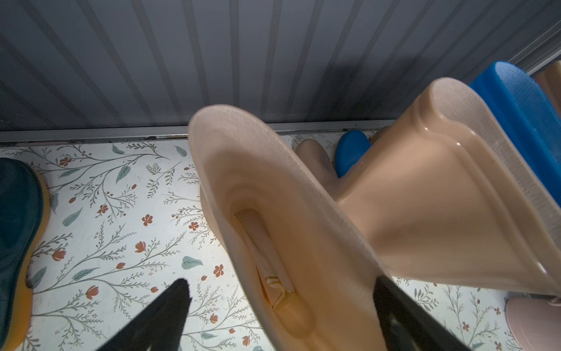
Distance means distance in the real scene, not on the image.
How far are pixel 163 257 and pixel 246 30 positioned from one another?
0.341 m

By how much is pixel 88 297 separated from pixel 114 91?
0.294m

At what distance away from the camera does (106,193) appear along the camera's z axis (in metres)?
0.325

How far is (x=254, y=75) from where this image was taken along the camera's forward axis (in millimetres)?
346

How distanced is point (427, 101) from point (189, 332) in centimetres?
37.6

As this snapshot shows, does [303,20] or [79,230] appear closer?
[303,20]

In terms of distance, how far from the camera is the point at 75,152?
0.340 metres

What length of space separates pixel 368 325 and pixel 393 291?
0.034 m

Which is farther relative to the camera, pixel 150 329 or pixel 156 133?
pixel 156 133

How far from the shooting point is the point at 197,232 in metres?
0.329

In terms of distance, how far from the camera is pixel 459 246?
15.6 cm

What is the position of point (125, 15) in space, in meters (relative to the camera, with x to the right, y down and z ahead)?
(-0.189, -0.182, 0.239)

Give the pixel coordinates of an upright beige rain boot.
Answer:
(273, 197)

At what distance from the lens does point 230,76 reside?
33.9 cm

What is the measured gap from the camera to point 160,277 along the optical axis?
11.66 inches

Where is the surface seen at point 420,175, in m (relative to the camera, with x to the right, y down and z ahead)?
(0.121, 0.000, 0.170)

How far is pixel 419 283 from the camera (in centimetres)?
36.5

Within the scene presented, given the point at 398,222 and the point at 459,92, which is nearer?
the point at 459,92
